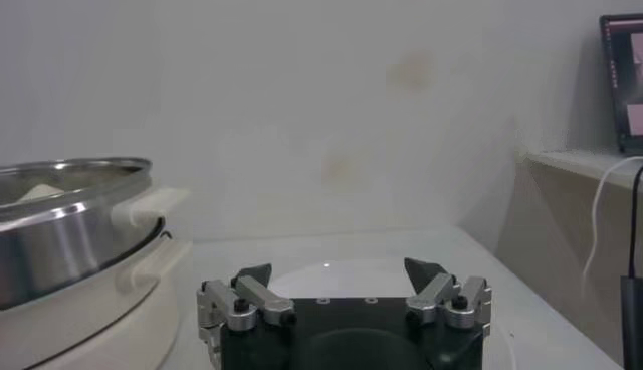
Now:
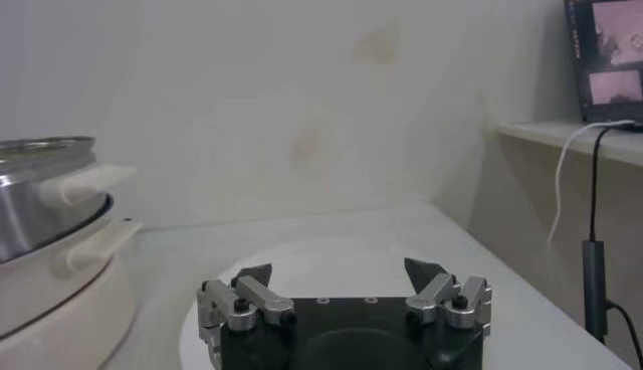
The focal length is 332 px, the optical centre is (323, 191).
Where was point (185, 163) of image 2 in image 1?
[221, 181]
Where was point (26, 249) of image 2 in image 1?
[95, 269]
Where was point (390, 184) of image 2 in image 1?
[419, 208]
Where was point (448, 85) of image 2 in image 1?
[480, 113]
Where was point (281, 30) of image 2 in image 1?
[319, 58]
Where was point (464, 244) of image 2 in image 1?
[495, 273]
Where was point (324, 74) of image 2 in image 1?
[357, 100]
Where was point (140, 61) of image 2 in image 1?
[185, 86]
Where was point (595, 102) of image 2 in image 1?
[633, 132]
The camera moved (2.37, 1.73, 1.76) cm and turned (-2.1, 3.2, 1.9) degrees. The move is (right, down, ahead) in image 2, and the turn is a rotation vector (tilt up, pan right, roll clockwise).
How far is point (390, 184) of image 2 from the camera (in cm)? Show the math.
Same point in image 1: (419, 208)
Lens distortion: small
Without the rotation = (419, 208) rotated by (2.1, -3.2, -1.9) degrees = (399, 193)
Shift in x = 399 - 390 = 9 px, too small to triangulate
Depth ≈ 70.2 cm
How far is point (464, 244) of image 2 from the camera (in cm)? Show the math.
Same point in image 1: (495, 273)
Lens distortion: small
Without the rotation = (495, 273) rotated by (2.1, -3.2, -1.9) degrees = (473, 253)
Shift in x = 473 - 464 = 9 px, too small to triangulate
Depth ≈ 52.6 cm
